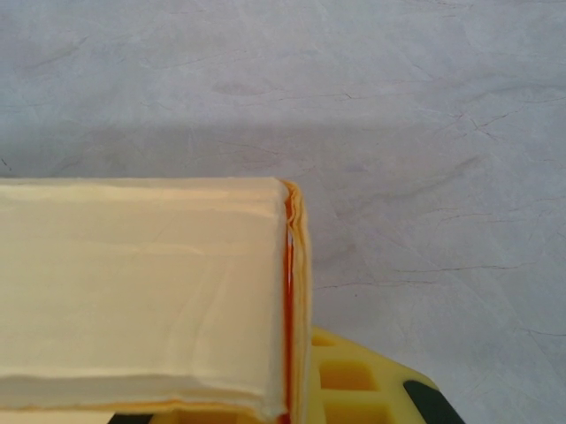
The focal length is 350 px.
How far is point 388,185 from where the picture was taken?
Roughly 21.7 cm from the viewpoint.

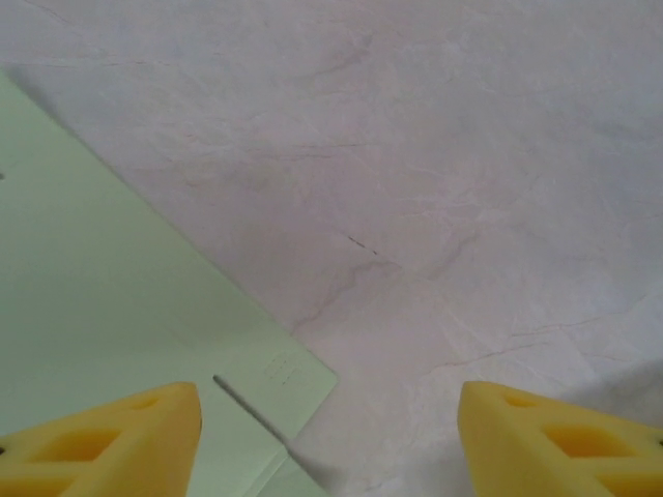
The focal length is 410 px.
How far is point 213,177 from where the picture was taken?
Roughly 21.5 cm from the viewpoint.

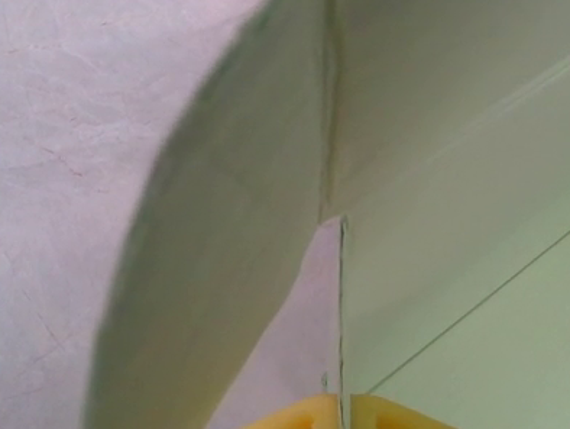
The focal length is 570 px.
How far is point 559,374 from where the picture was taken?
Roughly 18.6 cm from the viewpoint.

